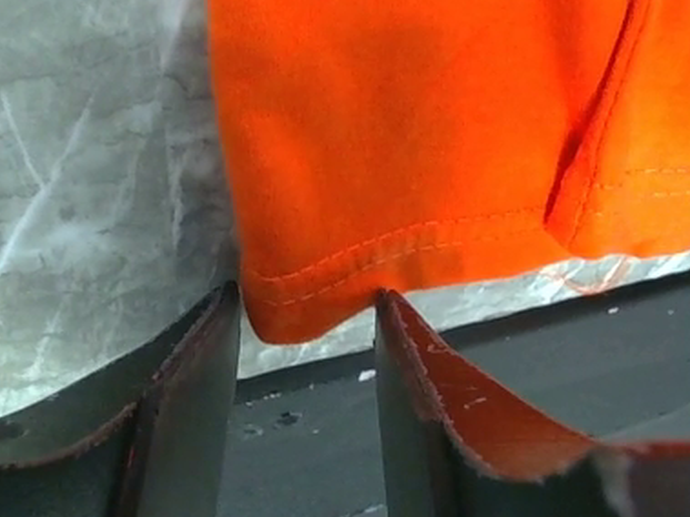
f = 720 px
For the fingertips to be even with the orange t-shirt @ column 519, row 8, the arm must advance 3.2 centimetres.
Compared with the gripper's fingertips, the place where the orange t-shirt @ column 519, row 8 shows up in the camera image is higher.
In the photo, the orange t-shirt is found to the right of the gripper.
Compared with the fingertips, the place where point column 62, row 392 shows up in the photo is lower.
